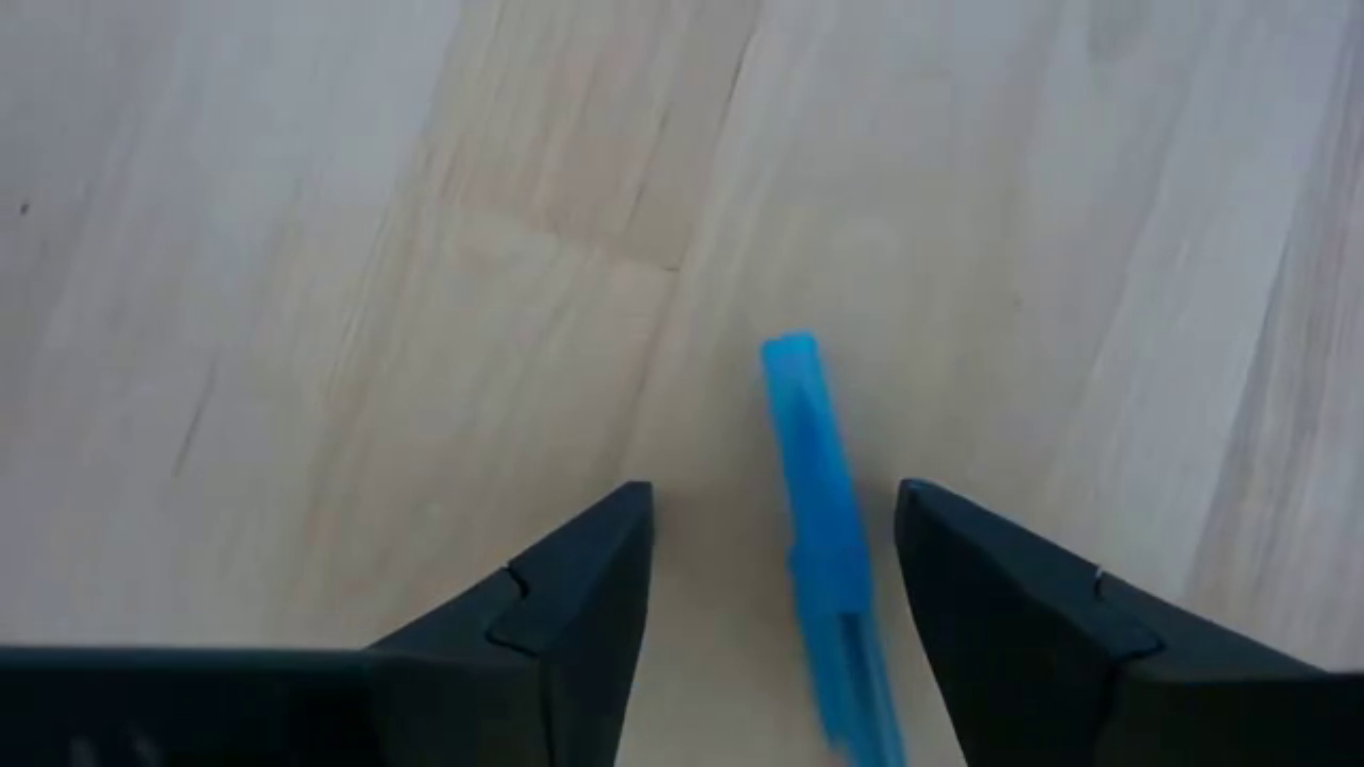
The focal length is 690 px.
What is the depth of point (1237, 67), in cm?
12.0
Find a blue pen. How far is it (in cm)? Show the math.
Position in the image: (815, 501)
Endpoints: (791, 559), (869, 545)
Size in pixels = sqrt((869 - 791)**2 + (559 - 545)**2) = 79 px
Real size ~ 1.2 cm
Depth = focal length * real size / size in pixels = 690 * 1.2 / 79 = 10.5 cm
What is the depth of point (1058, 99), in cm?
11.8
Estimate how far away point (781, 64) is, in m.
0.117
